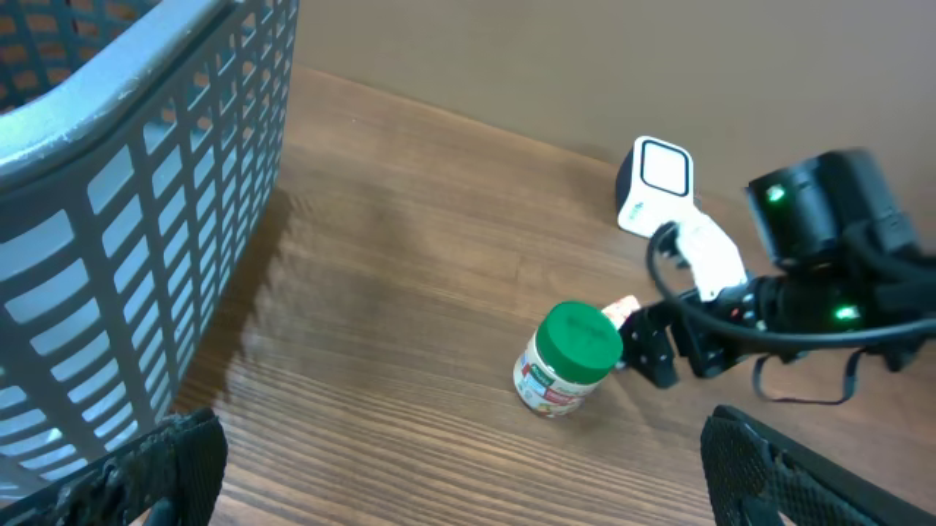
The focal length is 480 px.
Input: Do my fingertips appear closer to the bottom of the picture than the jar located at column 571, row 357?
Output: Yes.
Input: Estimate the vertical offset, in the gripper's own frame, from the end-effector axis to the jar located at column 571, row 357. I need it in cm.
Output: Move 15.1 cm down.
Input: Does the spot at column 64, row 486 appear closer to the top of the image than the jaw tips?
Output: No.
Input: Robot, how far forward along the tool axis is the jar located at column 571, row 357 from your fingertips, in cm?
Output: 22.3 cm in the pointing direction.
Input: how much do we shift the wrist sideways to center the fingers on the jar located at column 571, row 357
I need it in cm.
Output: About 7.8 cm right, I think.
